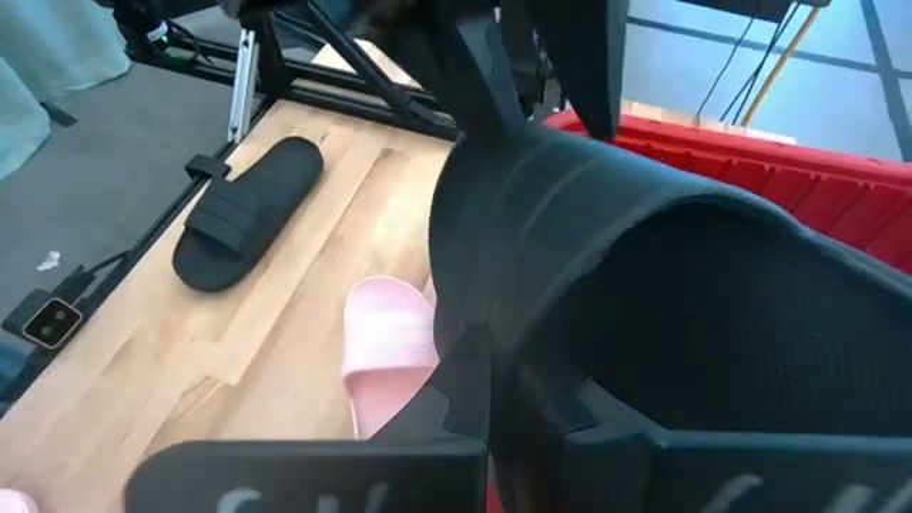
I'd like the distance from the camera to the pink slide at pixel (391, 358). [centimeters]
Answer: ~42.3 cm
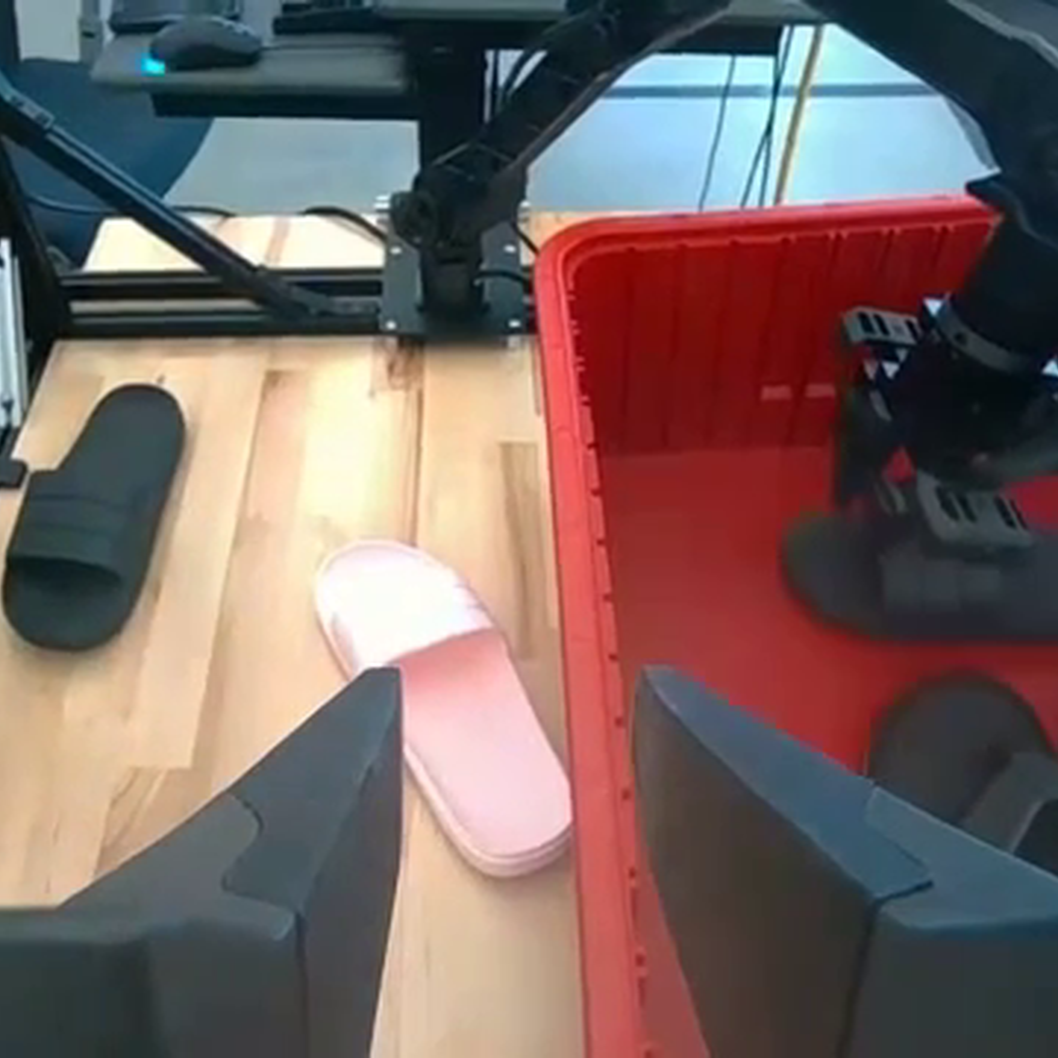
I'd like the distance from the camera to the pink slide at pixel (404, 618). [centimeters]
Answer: ~60.0 cm
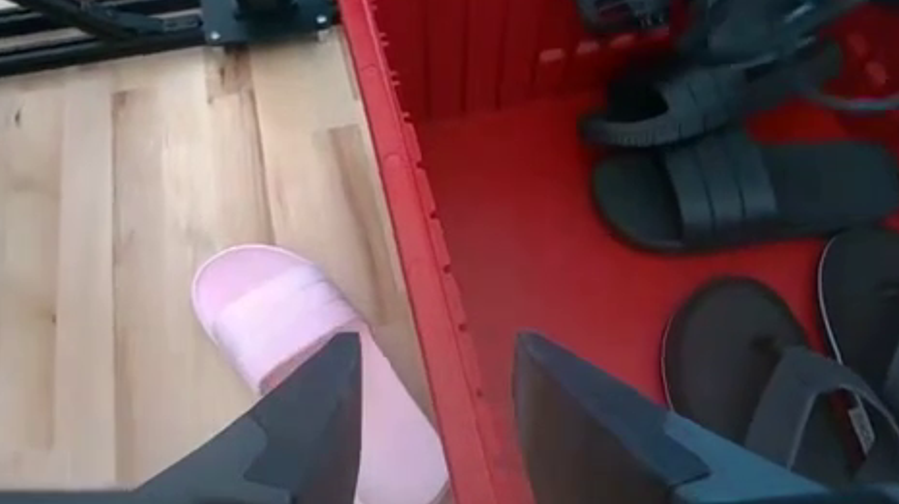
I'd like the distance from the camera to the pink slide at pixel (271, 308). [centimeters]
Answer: ~45.5 cm
